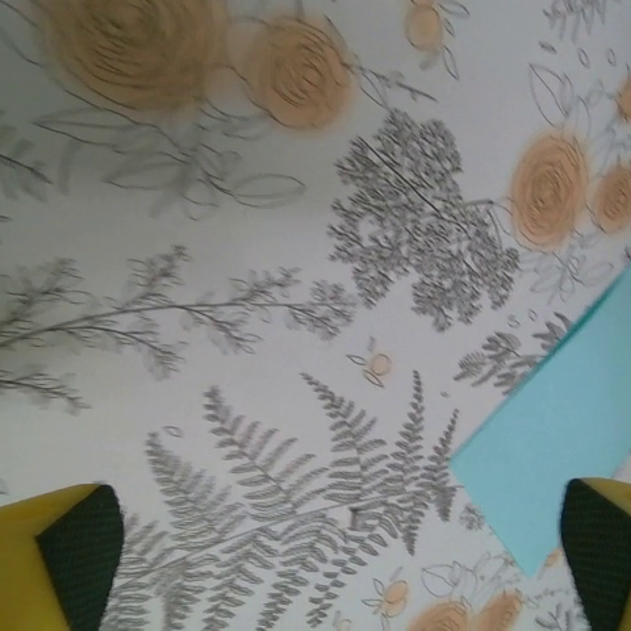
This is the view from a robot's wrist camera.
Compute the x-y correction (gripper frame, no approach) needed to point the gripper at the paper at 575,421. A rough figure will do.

right by 4 inches, down by 3 inches

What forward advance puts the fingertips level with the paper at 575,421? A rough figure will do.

5 inches

